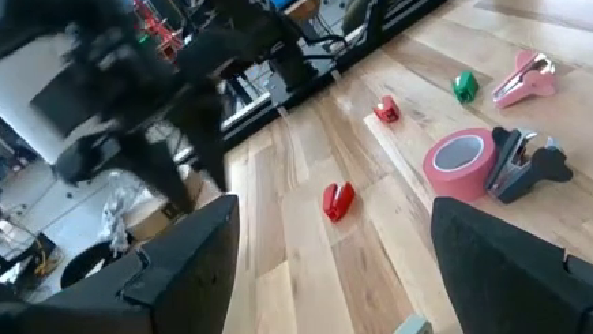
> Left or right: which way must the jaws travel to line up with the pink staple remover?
right
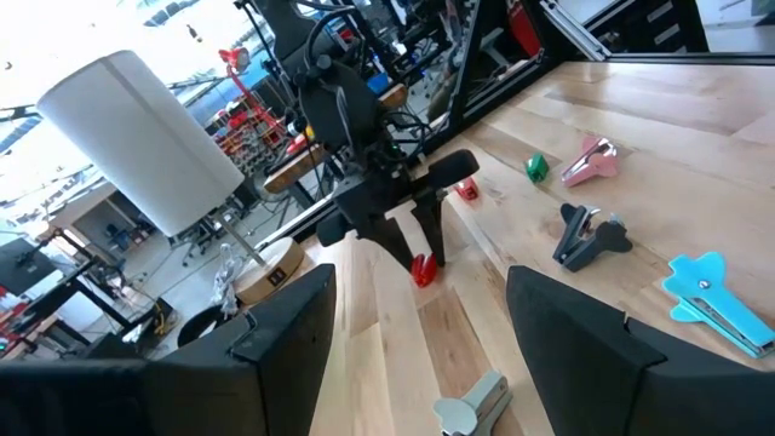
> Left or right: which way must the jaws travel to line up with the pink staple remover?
right
